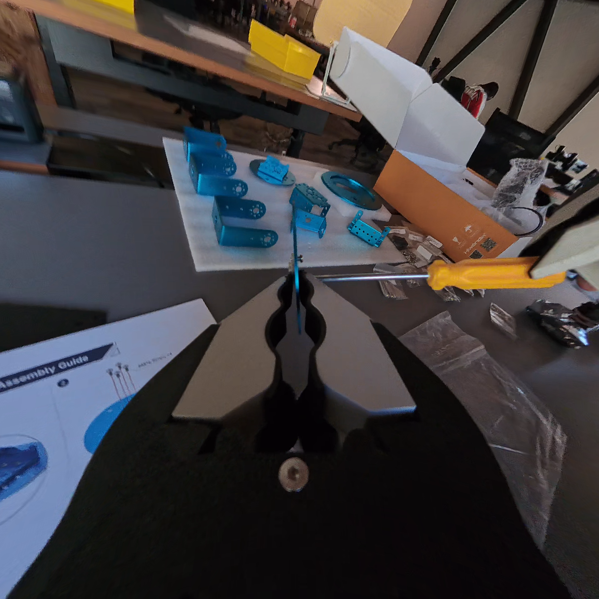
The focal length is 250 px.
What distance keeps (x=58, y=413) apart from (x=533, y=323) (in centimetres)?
57.7

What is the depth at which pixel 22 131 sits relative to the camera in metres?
0.264

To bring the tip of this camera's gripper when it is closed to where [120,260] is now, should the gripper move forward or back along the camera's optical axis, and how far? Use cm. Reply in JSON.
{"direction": "forward", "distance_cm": 6.9}

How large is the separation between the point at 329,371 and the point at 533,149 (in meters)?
2.429

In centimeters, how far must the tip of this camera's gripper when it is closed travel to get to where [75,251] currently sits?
20.1

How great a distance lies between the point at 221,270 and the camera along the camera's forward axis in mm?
255

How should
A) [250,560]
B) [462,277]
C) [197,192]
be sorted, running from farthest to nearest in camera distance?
1. [197,192]
2. [462,277]
3. [250,560]

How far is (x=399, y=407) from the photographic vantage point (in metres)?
0.066

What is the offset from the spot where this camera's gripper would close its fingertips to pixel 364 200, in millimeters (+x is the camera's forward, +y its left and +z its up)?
(295, -116, 163)

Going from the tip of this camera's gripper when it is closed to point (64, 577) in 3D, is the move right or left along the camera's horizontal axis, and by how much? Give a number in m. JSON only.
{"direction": "left", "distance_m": 0.036}

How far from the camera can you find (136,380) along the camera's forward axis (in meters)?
0.166

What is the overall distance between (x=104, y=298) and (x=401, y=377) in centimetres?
21.9

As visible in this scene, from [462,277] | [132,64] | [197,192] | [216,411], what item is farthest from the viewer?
[132,64]

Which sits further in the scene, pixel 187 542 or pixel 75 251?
pixel 75 251

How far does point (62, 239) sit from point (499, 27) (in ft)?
27.031

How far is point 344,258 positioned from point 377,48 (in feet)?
2.083

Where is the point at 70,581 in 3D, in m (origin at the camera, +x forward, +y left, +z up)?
(0.038, 0.034, -0.043)

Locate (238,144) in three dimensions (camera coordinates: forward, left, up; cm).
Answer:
(223.9, 54.3, 138.3)

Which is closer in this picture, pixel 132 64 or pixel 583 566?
pixel 583 566

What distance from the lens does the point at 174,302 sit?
0.700ft

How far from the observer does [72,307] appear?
182mm

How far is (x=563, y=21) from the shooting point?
4.286 meters

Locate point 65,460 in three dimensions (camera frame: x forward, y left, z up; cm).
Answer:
(13.1, 12.2, -8.4)

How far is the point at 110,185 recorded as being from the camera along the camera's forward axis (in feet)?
0.916

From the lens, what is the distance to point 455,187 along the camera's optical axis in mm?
559

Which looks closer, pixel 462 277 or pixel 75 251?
pixel 462 277

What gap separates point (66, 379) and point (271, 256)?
19.9 cm
